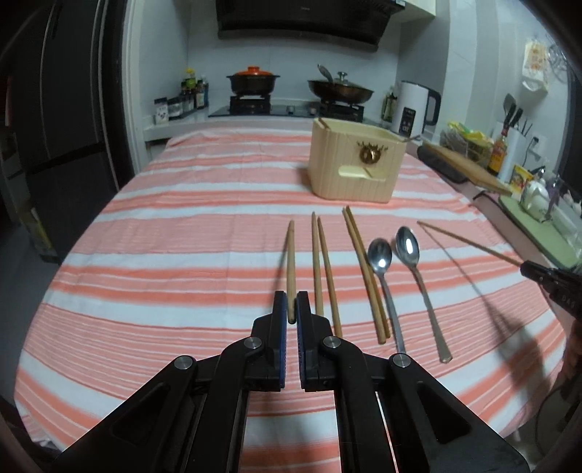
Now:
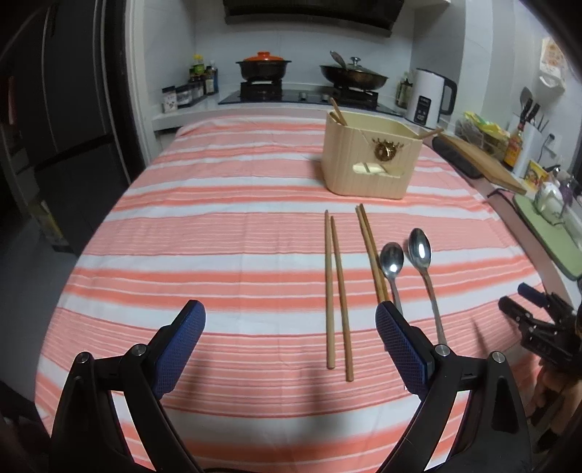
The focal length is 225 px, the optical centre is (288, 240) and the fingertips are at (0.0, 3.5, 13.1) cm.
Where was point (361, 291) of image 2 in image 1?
[350, 286]
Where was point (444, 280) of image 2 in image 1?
[434, 276]
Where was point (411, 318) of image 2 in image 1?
[403, 312]
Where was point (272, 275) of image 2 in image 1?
[259, 272]
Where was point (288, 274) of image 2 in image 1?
[275, 271]
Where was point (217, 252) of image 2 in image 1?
[204, 250]
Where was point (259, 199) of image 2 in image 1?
[246, 202]
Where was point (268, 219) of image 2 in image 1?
[256, 220]
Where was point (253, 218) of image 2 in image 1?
[240, 219]
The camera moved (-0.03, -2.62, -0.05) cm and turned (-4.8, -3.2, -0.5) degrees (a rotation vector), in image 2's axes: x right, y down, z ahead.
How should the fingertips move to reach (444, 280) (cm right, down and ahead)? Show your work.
Same point in image 1: (434, 276)
Lens distortion: too large to triangulate
Depth ≈ 25.2 cm
Right of the camera ≈ 21.4 cm
Down from the camera ≈ 5.5 cm
From the fingertips = (right, down, depth) − fingertips = (21.4, 5.5, 25.2) − (0.0, 3.5, 13.1) = (21.4, 2.0, 12.1) cm
Between the fingers? no
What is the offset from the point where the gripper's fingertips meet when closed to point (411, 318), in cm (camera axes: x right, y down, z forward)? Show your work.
Same point in image 1: (403, 312)
Lens distortion: too large to triangulate
Depth ≈ 21.4 cm
Right of the camera ≈ 13.8 cm
Down from the camera ≈ 8.8 cm
From the fingertips = (right, down, depth) − fingertips = (13.8, 8.8, 21.4) − (0.0, 3.5, 13.1) = (13.8, 5.3, 8.3) cm
Between the fingers? no
